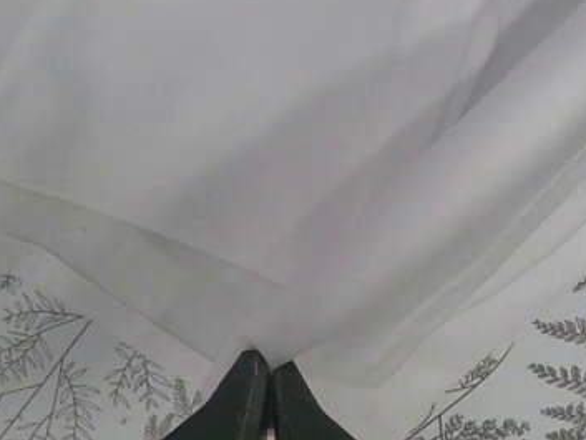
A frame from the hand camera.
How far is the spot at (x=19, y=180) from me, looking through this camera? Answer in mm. Its depth is about 207 mm.
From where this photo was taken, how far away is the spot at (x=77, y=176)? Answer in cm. 20.7 cm or so.
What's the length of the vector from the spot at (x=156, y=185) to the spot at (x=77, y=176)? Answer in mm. approx 25 mm
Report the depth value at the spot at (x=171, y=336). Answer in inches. The depth is 8.9 in.
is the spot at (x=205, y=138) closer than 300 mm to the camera Yep.
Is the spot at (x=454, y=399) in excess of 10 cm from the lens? Yep.
